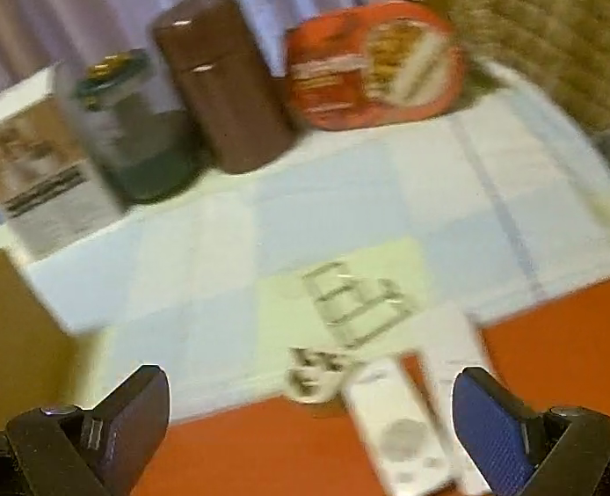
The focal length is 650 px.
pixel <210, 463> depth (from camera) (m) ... 0.455
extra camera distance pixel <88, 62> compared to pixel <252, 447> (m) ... 1.117
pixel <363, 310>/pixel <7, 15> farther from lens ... pixel <7, 15>
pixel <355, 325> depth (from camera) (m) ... 0.506
